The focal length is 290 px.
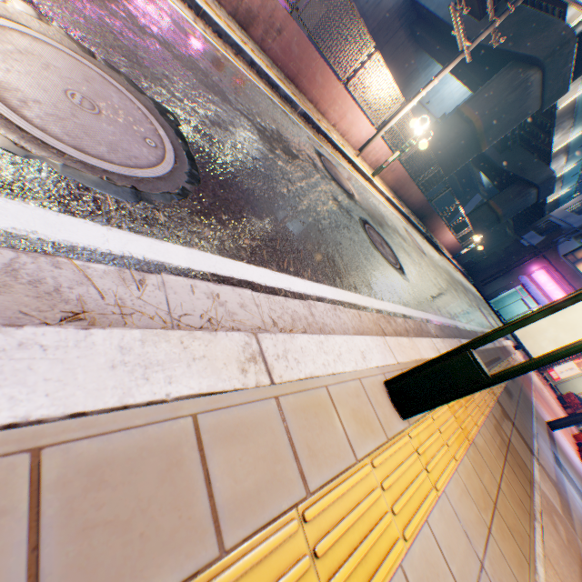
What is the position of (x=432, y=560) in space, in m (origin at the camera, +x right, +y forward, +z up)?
(0.58, 1.20, -1.11)

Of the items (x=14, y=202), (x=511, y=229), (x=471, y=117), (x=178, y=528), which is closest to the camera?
(x=178, y=528)

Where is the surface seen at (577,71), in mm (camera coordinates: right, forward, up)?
(14142, 14344, 10825)

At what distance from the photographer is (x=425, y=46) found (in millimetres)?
18766

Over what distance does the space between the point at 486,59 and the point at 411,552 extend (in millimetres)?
21534

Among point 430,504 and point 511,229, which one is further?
point 511,229

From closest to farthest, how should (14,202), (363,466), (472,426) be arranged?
(14,202)
(363,466)
(472,426)

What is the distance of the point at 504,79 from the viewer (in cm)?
1426

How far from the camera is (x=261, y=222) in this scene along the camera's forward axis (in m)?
2.35

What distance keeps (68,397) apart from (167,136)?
1.96 metres

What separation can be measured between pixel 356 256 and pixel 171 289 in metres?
2.96

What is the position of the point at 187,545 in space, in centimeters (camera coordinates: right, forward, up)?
(-23, 65, -56)

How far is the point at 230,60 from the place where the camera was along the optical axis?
5.18m

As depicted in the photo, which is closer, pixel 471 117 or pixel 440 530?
pixel 440 530

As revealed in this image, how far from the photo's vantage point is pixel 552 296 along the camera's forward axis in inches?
1019

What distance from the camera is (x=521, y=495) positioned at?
8.20ft

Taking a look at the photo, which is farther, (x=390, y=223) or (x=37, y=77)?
(x=390, y=223)

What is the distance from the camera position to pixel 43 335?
67 centimetres

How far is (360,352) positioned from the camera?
1815 millimetres

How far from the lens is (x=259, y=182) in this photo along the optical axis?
9.28ft

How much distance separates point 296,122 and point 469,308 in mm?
9744

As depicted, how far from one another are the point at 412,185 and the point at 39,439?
16.5 meters

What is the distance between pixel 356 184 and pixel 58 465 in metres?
8.48
